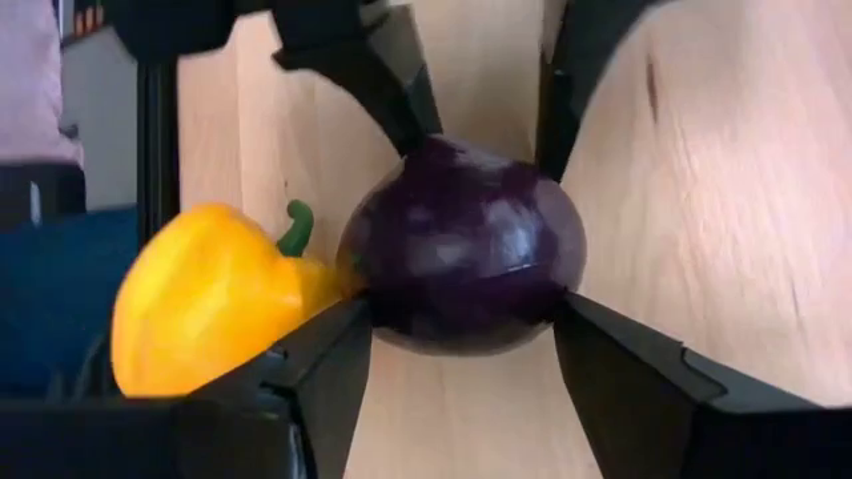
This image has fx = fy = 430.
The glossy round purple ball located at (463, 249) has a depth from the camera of 0.080 m.
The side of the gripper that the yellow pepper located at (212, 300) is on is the left.
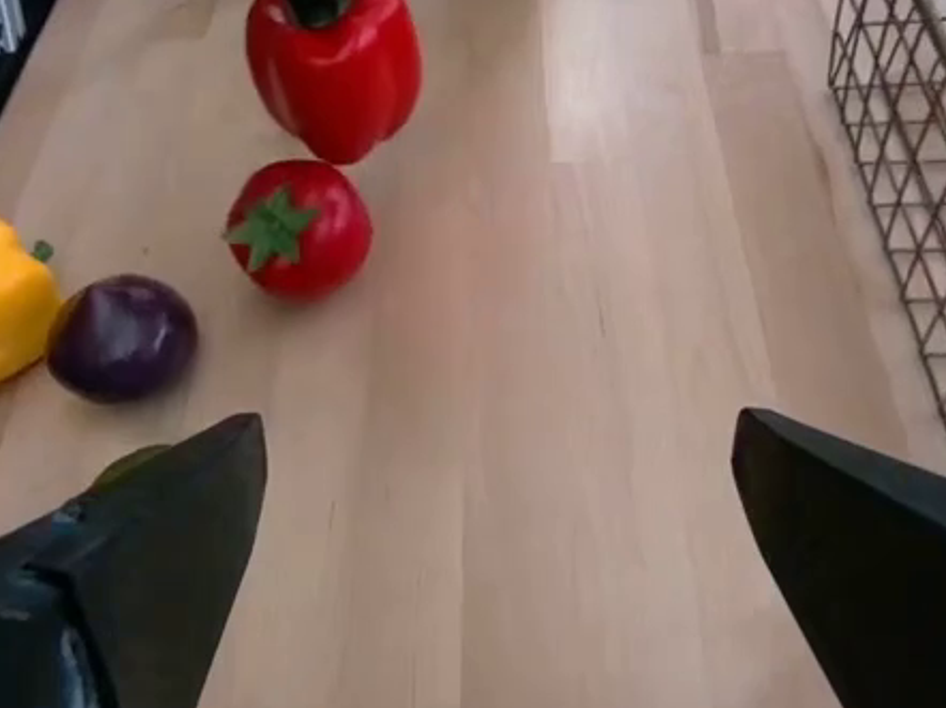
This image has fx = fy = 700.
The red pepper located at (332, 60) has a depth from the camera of 0.296 m.
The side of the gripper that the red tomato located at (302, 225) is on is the left.
